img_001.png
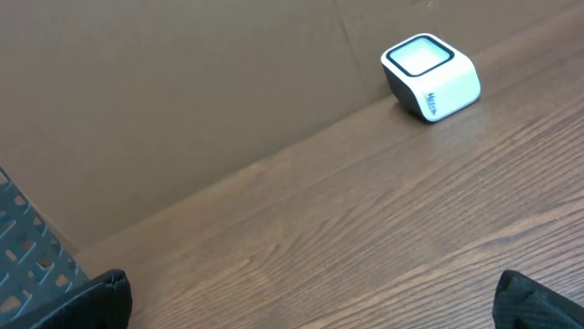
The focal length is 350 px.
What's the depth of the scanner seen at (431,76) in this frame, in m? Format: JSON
{"estimate_m": 0.457}
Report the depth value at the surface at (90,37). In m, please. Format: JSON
{"estimate_m": 0.549}
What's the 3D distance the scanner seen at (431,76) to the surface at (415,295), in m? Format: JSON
{"estimate_m": 0.302}
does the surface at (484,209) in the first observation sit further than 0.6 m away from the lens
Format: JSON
{"estimate": false}
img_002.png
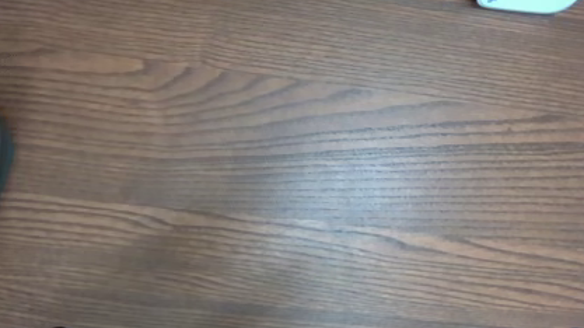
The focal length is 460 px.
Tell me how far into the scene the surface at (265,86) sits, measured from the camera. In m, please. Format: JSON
{"estimate_m": 0.397}
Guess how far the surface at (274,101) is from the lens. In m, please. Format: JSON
{"estimate_m": 0.395}
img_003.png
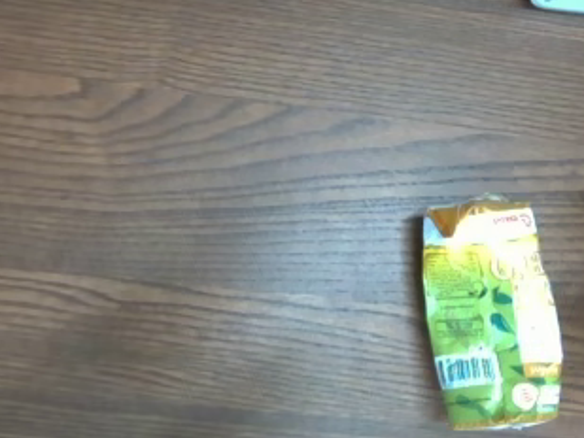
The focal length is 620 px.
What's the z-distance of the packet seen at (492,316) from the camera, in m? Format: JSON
{"estimate_m": 0.338}
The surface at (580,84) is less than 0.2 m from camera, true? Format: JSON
{"estimate": false}
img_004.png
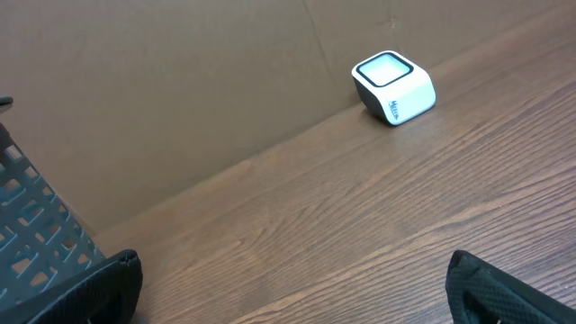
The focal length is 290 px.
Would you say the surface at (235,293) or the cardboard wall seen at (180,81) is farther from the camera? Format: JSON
{"estimate": "cardboard wall seen at (180,81)"}
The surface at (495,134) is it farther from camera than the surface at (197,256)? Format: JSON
{"estimate": false}
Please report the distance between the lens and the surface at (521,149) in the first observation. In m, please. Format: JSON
{"estimate_m": 0.353}
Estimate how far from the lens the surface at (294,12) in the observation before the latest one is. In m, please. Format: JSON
{"estimate_m": 0.409}
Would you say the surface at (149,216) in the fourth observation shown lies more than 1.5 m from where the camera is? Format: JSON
{"estimate": false}
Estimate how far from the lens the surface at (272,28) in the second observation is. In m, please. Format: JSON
{"estimate_m": 0.405}
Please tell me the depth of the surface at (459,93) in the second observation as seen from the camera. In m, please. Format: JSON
{"estimate_m": 0.406}
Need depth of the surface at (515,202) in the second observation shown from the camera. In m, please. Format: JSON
{"estimate_m": 0.393}
